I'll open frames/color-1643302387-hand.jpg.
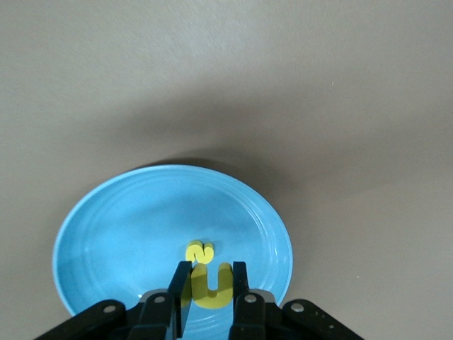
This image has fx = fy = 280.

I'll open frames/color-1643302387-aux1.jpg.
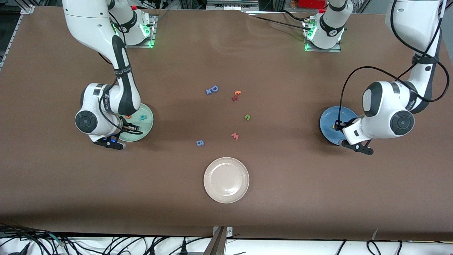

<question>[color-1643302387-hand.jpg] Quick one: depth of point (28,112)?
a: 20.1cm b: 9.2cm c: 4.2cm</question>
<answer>a: 20.1cm</answer>
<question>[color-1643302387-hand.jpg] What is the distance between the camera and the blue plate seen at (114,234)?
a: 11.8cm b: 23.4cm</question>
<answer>b: 23.4cm</answer>
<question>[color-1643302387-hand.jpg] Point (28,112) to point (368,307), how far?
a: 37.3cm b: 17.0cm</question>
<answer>a: 37.3cm</answer>
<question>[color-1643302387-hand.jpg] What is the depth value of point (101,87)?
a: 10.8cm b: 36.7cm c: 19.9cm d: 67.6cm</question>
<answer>c: 19.9cm</answer>
